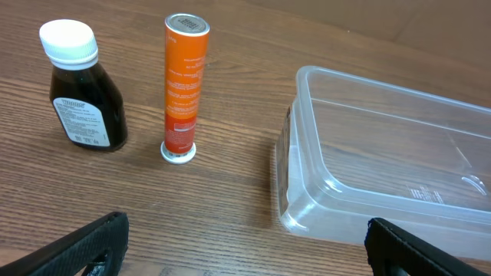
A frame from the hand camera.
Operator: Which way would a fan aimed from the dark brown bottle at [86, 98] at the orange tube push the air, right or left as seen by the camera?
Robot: right
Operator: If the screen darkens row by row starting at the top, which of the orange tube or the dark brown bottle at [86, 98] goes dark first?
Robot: the orange tube
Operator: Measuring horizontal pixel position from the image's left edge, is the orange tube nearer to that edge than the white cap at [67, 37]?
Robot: no
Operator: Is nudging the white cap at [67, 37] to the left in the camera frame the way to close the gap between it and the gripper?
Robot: no
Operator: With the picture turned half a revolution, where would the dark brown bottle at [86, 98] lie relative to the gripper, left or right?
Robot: right
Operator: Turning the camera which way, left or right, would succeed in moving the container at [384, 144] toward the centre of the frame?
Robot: right
